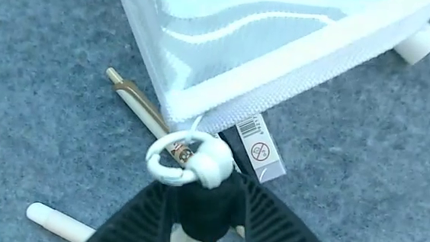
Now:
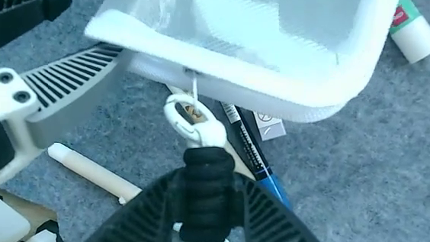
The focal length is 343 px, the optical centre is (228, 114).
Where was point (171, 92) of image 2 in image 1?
[156, 137]
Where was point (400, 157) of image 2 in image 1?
[424, 188]
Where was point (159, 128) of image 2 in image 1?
[146, 176]
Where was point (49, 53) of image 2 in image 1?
[23, 105]
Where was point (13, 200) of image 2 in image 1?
out of view
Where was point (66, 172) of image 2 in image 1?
[49, 235]
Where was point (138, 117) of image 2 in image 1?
[122, 167]
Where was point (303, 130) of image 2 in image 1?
[306, 165]
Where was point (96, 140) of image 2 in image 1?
[79, 195]
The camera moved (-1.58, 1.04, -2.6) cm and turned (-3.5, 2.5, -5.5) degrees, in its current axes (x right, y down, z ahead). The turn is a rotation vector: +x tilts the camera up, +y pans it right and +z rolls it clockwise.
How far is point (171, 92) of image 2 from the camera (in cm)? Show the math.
In image 1: (156, 137)
Lens distortion: small
Corrected for the turn = (156, 137) rotated by (3.5, -2.5, 5.5) degrees = (139, 108)
Parallax in x = 139 − 171 = -32 px
Pixels from centre = 139 − 228 = -89 px
Depth = (focal length × move right − pixels from centre × move ahead) / parallax = (343 × (-1.58) − (-89) × (-2.6)) / (-32) = (-541.94 − 231.4) / (-32) = -773.34 / (-32) = 24.2 cm
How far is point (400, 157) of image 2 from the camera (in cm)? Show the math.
In image 1: (424, 188)
Lens distortion: small
Corrected for the turn = (424, 188) rotated by (3.5, -2.5, 5.5) degrees = (396, 182)
Parallax in y = 182 − 157 = 25 px
Pixels from centre = 182 − 114 = 68 px
Depth = (focal length × move down − pixels from centre × move ahead) / parallax = (343 × 1.04 − 68 × (-2.6)) / 25 = (356.72 − (-176.8)) / 25 = 533.52 / 25 = 21.3 cm
